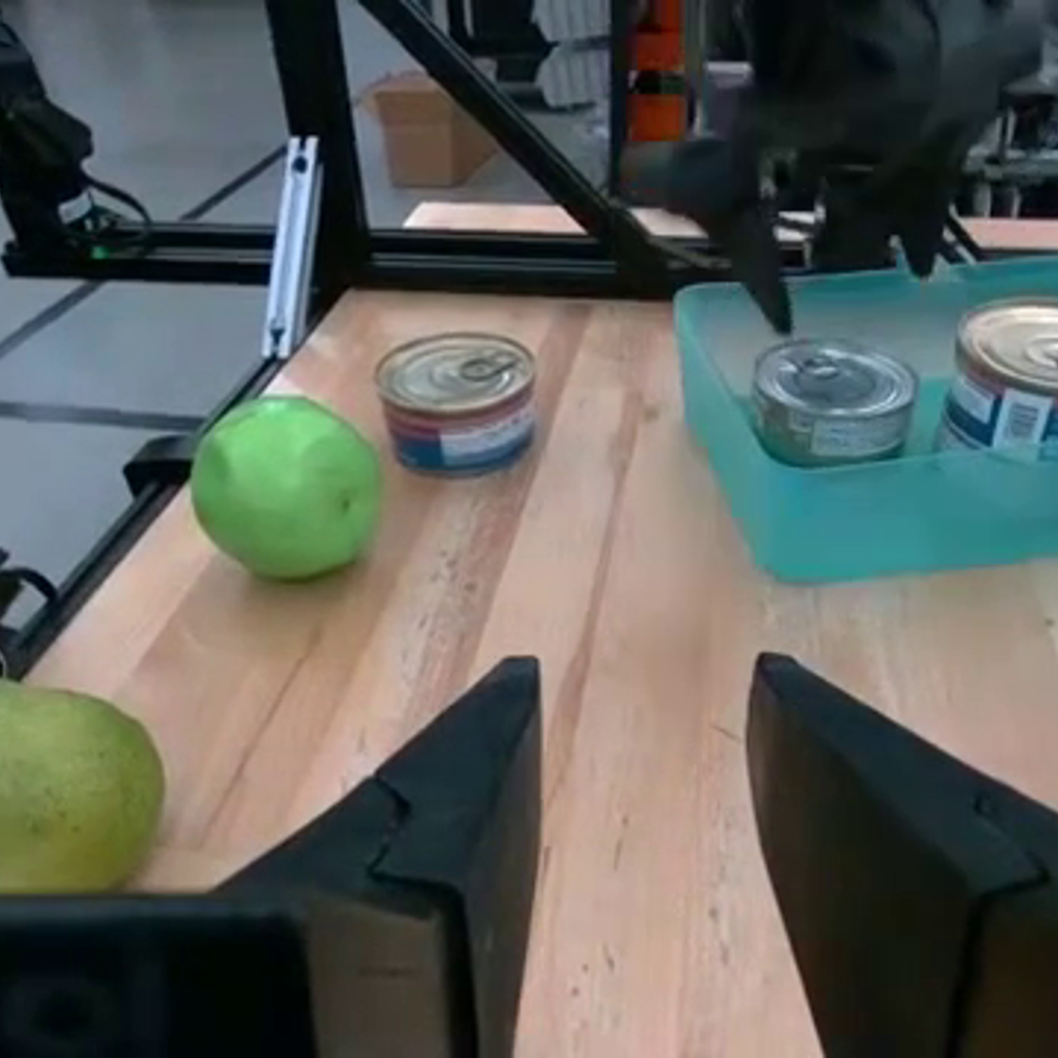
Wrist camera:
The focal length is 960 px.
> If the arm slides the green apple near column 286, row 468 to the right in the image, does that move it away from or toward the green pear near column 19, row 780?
Away from
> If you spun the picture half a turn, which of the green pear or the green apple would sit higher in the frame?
The green pear
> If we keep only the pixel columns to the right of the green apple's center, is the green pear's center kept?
No
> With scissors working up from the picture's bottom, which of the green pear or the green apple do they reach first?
The green pear
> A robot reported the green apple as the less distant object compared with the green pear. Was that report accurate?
No
